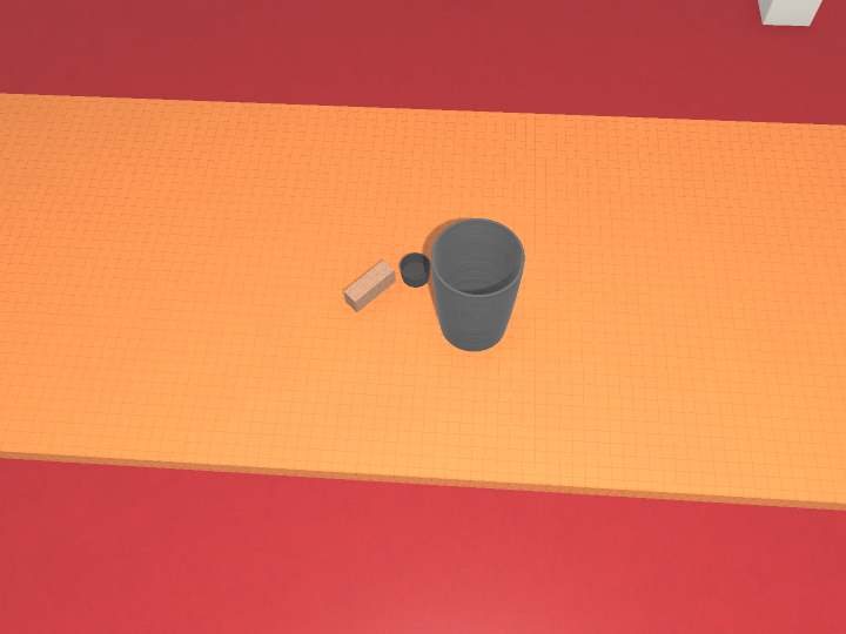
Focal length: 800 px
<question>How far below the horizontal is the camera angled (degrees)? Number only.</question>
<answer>61</answer>
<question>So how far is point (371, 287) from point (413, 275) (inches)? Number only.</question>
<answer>2.4</answer>
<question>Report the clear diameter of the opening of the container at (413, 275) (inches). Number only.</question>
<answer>1.4</answer>
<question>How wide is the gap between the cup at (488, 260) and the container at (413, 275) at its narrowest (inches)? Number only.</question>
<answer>1.4</answer>
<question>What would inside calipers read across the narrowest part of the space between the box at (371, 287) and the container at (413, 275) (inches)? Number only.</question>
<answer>0.3</answer>
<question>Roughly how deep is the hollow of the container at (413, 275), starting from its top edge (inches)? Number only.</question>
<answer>0.7</answer>
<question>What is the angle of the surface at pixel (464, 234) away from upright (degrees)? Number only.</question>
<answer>2</answer>
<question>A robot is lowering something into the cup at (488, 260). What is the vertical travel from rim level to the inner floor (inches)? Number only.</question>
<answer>5.5</answer>
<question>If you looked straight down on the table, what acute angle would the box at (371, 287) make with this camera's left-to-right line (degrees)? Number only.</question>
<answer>44</answer>
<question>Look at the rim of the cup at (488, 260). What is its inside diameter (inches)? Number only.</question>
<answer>3.7</answer>
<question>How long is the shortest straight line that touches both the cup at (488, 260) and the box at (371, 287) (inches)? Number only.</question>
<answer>2.7</answer>
